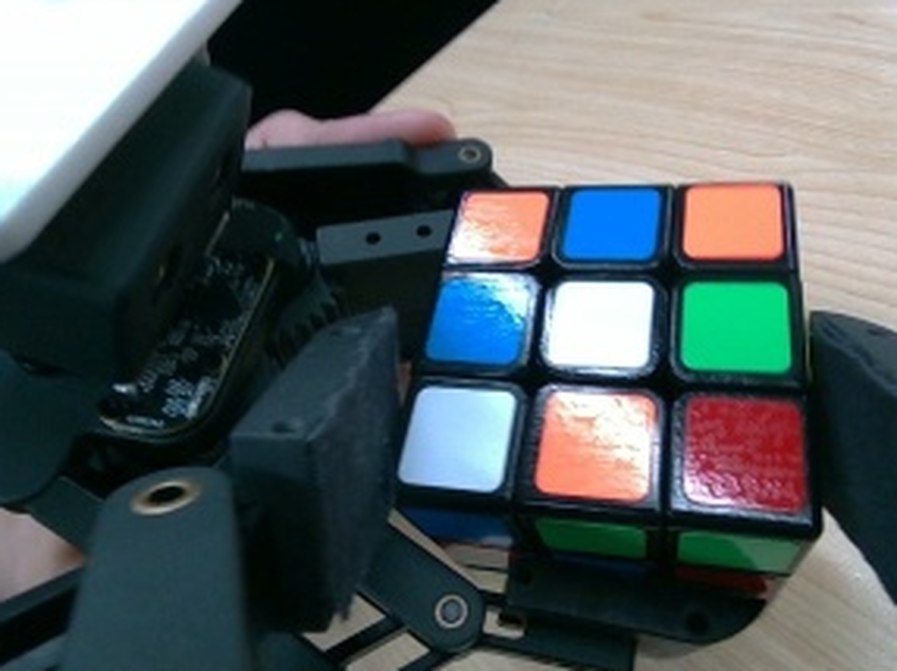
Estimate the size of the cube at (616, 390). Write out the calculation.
True size ≈ 4.9 cm
Edges: (418, 390), (804, 390)
Apparent size = 804 - 418 = 386 px
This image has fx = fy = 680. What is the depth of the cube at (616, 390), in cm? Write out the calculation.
Distance = focal length × true size / apparent size = 680 × 4.9 / 386 = 8.6 cm
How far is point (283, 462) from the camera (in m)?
0.062
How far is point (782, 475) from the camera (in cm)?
7.8
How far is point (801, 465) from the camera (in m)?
0.078
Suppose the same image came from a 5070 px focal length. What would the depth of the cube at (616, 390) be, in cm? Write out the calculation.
Distance = focal length × true size / apparent size = 5070 × 4.9 / 386 = 64.4 cm
